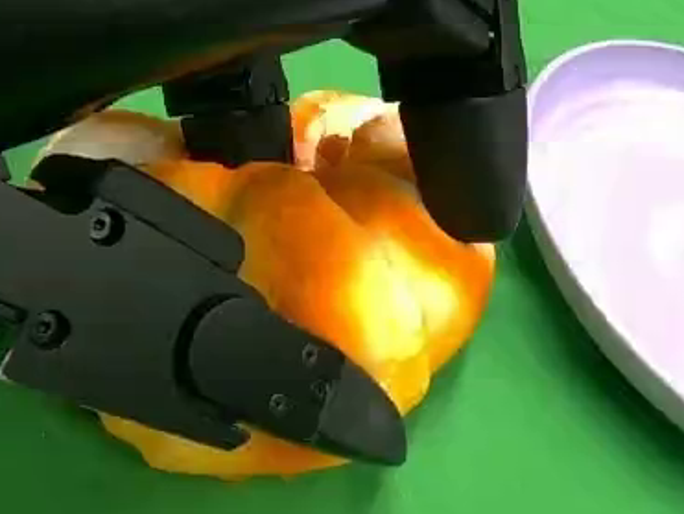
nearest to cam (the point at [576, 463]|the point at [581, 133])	The point at [576, 463].
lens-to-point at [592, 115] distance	260 millimetres.
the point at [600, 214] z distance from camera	235 millimetres.
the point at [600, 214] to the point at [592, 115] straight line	46 millimetres.
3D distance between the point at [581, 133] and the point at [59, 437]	192 millimetres.
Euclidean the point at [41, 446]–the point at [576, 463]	119 millimetres.
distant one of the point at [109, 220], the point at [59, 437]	The point at [59, 437].
